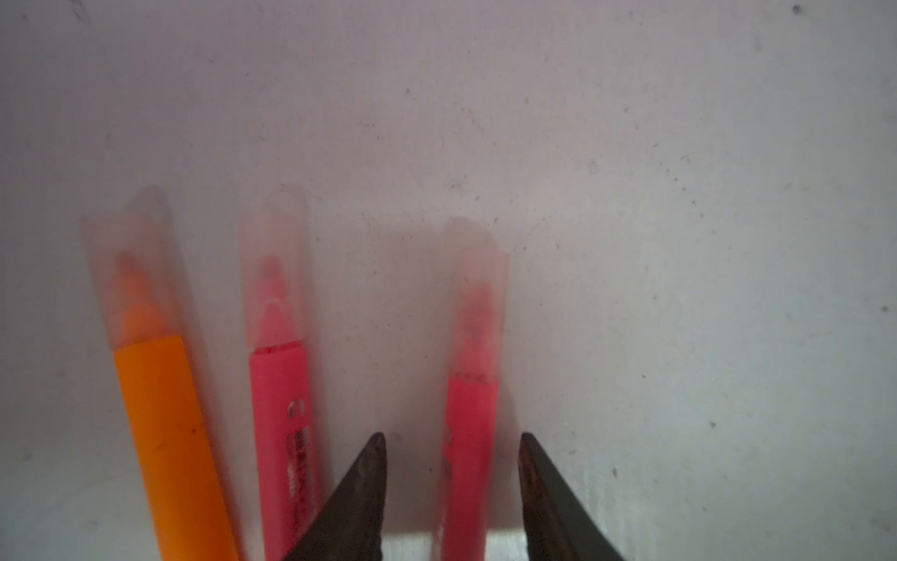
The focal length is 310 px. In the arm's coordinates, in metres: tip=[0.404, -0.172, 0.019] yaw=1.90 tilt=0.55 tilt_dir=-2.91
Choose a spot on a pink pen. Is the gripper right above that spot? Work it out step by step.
Pink pen: at (469, 438)
Where the gripper would land: (450, 453)
Gap right in the image ≈ 0.006 m
Gap up in the image ≈ 0.005 m
Image right, in the arm's axes = (cos(yaw), sin(yaw)) = (cos(1.90), sin(1.90)) = (-0.323, 0.946)
Image up, in the arm's axes = (-sin(yaw), cos(yaw)) = (-0.946, -0.323)
Move = gap right · image right + gap up · image up = 0.006 · (-0.323, 0.946) + 0.005 · (-0.946, -0.323) = (-0.007, 0.004) m
New position = tip + move = (0.404, -0.172) + (-0.007, 0.004) = (0.397, -0.168) m
Length of the move = √((-0.007)² + 0.004²) = 0.008 m
Lined up (within 0.02 m)? 0.008 < 0.02, so yes
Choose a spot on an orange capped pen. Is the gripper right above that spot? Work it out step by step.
Orange capped pen: at (165, 438)
Where the gripper would land: (450, 453)
Gap right in the image ≈ -0.081 m
Gap up in the image ≈ 0.008 m
Image right, in the arm's axes = (cos(yaw), sin(yaw)) = (cos(1.90), sin(1.90)) = (-0.323, 0.946)
Image up, in the arm's axes = (-sin(yaw), cos(yaw)) = (-0.946, -0.323)
Move = gap right · image right + gap up · image up = -0.081 · (-0.323, 0.946) + 0.008 · (-0.946, -0.323) = (0.019, -0.079) m
New position = tip + move = (0.404, -0.172) + (0.019, -0.079) = (0.423, -0.251) m
Length of the move = √(0.019² + (-0.079)²) = 0.081 m
Lined up (within 0.02 m)? 0.081 ≥ 0.02, so no
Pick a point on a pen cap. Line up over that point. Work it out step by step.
Pen cap: at (478, 292)
Where the gripper would land: (450, 453)
Gap right in the image ≈ 0.010 m
Gap up in the image ≈ 0.046 m
Image right, in the arm's axes = (cos(yaw), sin(yaw)) = (cos(1.90), sin(1.90)) = (-0.323, 0.946)
Image up, in the arm's axes = (-sin(yaw), cos(yaw)) = (-0.946, -0.323)
Move = gap right · image right + gap up · image up = 0.010 · (-0.323, 0.946) + 0.046 · (-0.946, -0.323) = (-0.047, -0.005) m
New position = tip + move = (0.404, -0.172) + (-0.047, -0.005) = (0.357, -0.177) m
Length of the move = √((-0.047)² + (-0.005)²) = 0.047 m
Lined up already (within 0.02 m)? 0.047 ≥ 0.02, so no
